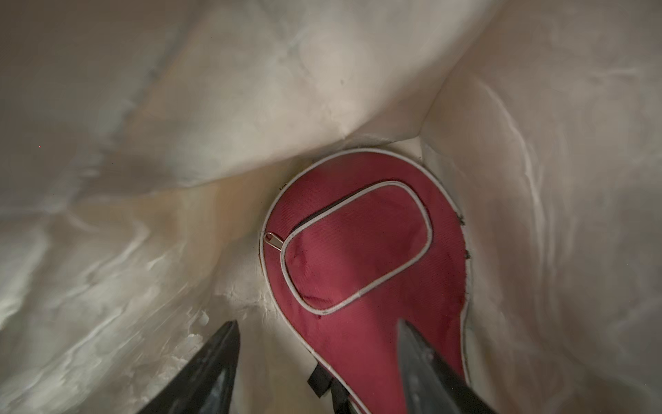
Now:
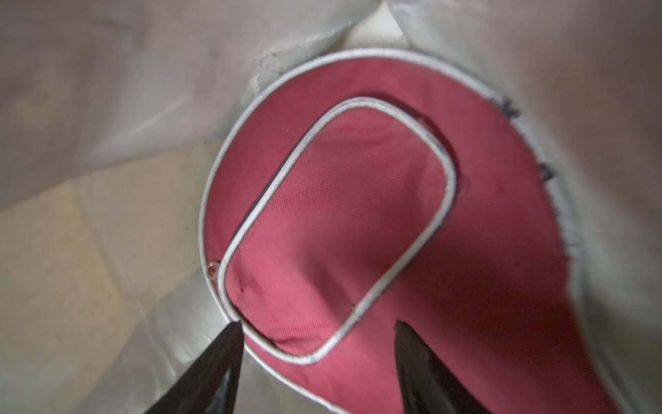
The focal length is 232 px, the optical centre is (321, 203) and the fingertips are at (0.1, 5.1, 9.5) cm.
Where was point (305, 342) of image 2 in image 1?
[321, 302]
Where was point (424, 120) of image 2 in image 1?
[426, 208]
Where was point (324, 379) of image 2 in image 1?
[321, 329]
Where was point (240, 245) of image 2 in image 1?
[304, 230]
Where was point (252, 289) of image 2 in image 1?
[300, 259]
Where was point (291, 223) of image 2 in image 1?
[339, 230]
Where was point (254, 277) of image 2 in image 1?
[304, 252]
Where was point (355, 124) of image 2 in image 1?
[395, 194]
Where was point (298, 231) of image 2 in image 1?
[341, 236]
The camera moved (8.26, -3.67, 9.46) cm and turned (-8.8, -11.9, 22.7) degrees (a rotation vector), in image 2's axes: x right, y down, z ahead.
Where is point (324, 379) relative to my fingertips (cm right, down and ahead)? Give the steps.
Same point in image 1: (321, 329)
Lens distortion: small
Without the rotation = (321, 329) rotated by (8.8, 11.9, -22.7) degrees = (408, 272)
Disparity in y = 272 - 379 = -107 px
Pixels from centre = 272 - 203 = 69 px
Depth = (focal length * move down - pixels from centre * move ahead) / disparity = (232 * (-3.67) - 69 * 9.46) / (-107) = (-851.44 - 652.74) / (-107) = -1504.18 / (-107) = 14.1 cm
Right of the camera: about 0.2 cm
Down from the camera: about 10.0 cm
From the fingertips = (right, down, depth) - fingertips = (0.2, 10.0, 14.1) - (0.1, 5.1, 9.5) = (0.1, 4.9, 4.6) cm
Between the fingers? no
